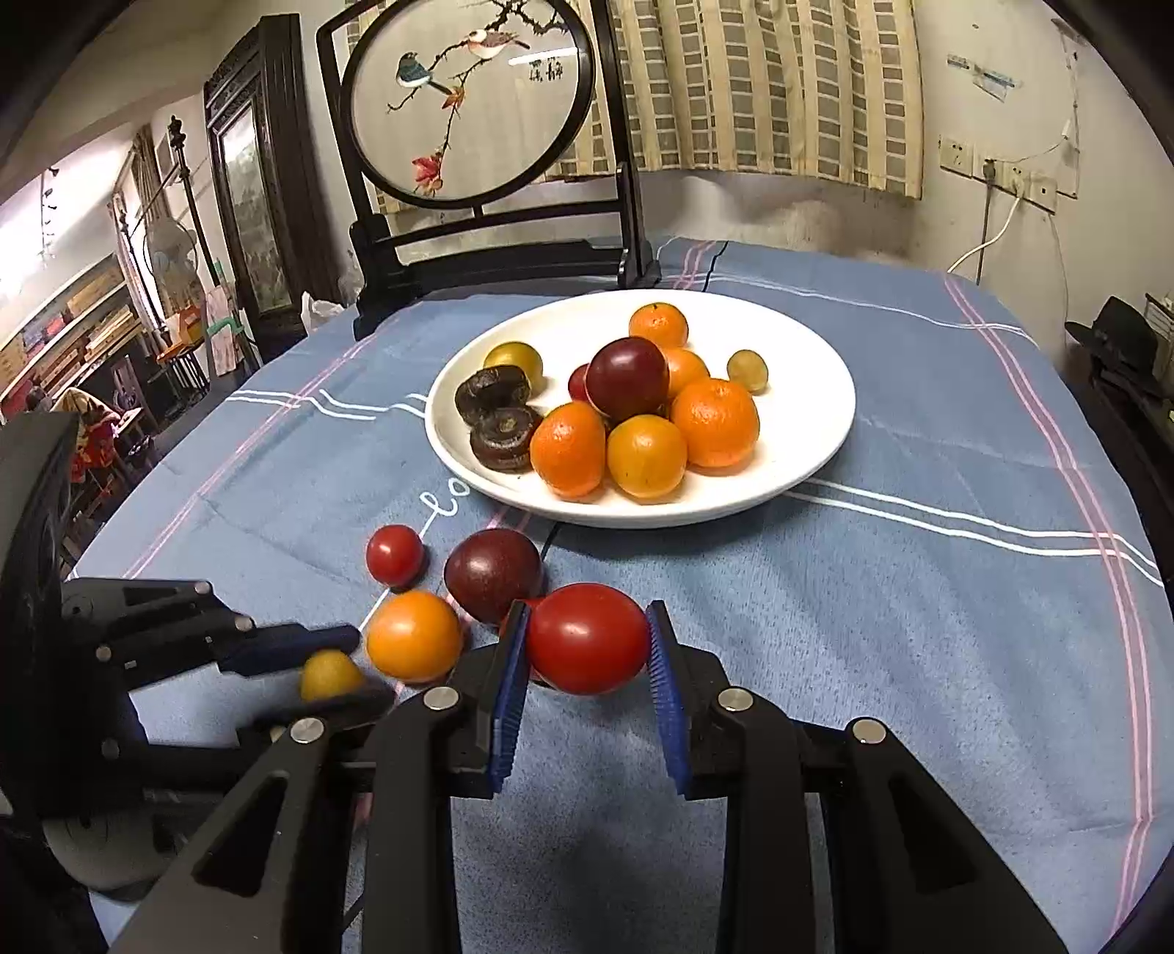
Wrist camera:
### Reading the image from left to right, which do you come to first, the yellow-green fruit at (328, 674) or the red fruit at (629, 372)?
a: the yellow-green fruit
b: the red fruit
a

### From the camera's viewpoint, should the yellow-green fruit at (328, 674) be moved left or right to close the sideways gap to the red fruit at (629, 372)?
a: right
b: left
a

